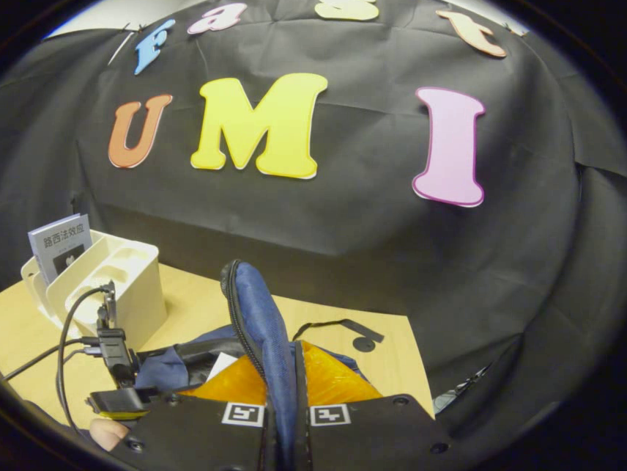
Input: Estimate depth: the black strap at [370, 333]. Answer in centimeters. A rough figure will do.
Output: 52 centimeters
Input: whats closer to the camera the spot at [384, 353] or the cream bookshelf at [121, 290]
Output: The cream bookshelf at [121, 290]
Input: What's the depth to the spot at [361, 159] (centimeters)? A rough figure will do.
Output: 49 centimeters
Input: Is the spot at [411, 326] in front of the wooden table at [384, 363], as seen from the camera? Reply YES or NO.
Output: NO
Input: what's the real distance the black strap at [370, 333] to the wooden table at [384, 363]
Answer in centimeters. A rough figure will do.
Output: 10 centimeters
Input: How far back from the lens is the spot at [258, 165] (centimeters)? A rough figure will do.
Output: 55 centimeters
